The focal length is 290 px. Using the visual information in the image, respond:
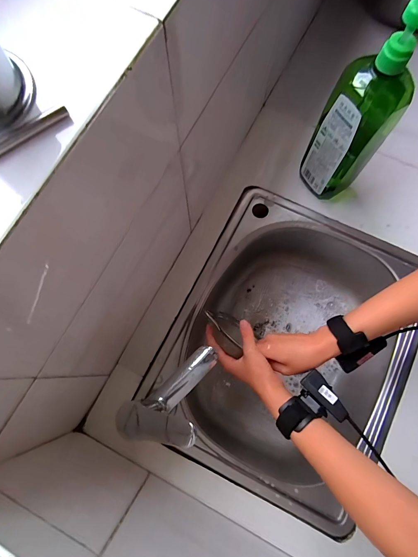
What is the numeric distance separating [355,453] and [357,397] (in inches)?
8.53

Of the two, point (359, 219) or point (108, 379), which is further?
point (359, 219)

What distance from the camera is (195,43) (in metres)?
0.68

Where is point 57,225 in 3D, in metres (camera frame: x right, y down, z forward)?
(-0.275, -0.092, 0.536)

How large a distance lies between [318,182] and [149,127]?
346mm

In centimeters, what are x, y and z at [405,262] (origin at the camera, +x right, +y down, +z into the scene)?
(36.1, -2.7, 54.1)

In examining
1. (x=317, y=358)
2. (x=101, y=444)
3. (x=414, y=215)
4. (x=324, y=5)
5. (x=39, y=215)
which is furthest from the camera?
(x=324, y=5)

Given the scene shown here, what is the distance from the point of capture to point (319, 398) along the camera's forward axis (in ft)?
1.22

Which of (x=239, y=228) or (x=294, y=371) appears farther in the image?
(x=239, y=228)

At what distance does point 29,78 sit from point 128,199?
1.323 feet

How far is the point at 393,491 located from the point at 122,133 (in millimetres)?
689

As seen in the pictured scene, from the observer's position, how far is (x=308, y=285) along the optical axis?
67.0cm

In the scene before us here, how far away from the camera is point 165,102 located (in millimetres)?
596

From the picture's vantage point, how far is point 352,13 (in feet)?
2.31

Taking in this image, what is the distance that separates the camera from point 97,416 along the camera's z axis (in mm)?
459

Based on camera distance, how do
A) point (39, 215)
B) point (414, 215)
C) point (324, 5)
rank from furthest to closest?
point (324, 5)
point (414, 215)
point (39, 215)

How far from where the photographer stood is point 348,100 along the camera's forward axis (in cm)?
40.7

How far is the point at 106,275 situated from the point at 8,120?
0.39 metres

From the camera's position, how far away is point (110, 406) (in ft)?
1.53

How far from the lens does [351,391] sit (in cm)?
51.2

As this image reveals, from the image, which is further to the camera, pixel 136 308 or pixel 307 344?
pixel 136 308

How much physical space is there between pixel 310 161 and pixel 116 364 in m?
0.49

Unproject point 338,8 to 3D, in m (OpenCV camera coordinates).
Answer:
(0.284, -0.590, 0.705)
